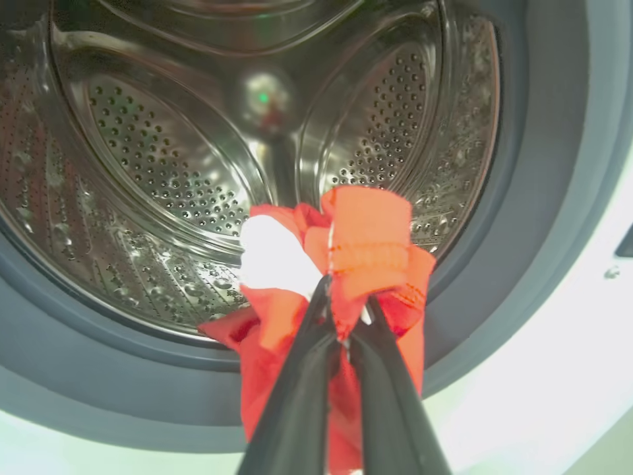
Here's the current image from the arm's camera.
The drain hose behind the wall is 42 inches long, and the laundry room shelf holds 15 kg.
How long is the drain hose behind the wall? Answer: The drain hose is 42 inches long.
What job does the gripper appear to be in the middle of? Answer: It seems to be moving a piece of fabric into or out of a washing machine.
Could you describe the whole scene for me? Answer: A dark two-fingered gripper is holding a bunched-up orange-red cloth with a white patch at the open door of a front-loading washing machine. Behind it is a shiny metal drum with many small holes, surrounded by a thick grey rubber ring. The white front of the machine shows around the edges.
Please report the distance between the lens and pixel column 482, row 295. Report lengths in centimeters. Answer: 18.4 centimetres
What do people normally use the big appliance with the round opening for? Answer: Washing clothes
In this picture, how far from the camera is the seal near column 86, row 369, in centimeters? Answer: 19.1 centimetres
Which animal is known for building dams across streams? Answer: The beaver
